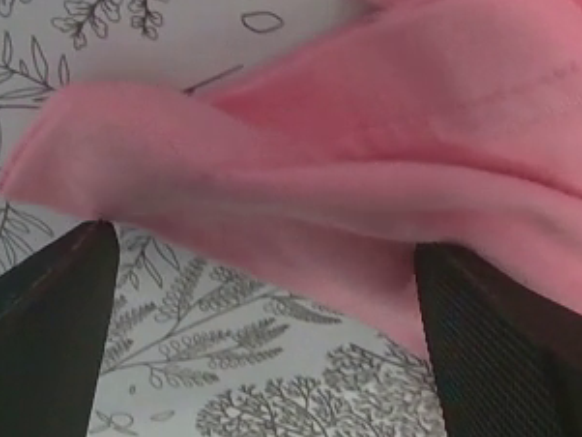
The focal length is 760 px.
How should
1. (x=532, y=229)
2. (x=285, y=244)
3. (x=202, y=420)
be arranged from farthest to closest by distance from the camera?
(x=202, y=420)
(x=285, y=244)
(x=532, y=229)

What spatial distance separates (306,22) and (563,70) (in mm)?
44

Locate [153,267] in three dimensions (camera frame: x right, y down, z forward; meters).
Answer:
(-0.030, 0.011, 0.166)

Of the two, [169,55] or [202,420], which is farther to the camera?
[202,420]

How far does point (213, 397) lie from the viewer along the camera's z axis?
0.19m

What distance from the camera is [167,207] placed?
0.472ft

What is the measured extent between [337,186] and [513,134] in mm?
30

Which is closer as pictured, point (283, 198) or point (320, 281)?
point (283, 198)

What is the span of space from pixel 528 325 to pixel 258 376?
102 mm

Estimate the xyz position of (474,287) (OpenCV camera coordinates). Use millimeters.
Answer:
(26, 10, 110)

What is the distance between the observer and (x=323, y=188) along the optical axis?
13.0cm

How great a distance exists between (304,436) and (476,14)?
0.414ft

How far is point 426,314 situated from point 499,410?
43 millimetres

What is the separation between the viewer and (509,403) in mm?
93

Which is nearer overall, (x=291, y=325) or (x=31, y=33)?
(x=31, y=33)

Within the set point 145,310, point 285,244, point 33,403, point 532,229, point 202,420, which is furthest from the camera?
point 202,420

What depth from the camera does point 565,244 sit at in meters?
0.12

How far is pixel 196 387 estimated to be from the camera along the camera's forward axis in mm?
189

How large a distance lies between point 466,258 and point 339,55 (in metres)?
0.04

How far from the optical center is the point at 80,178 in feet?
0.46

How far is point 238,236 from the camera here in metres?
0.15

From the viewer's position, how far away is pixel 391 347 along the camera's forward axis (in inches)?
7.14

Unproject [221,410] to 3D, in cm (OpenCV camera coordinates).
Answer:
(-1.8, 4.8, 19.5)
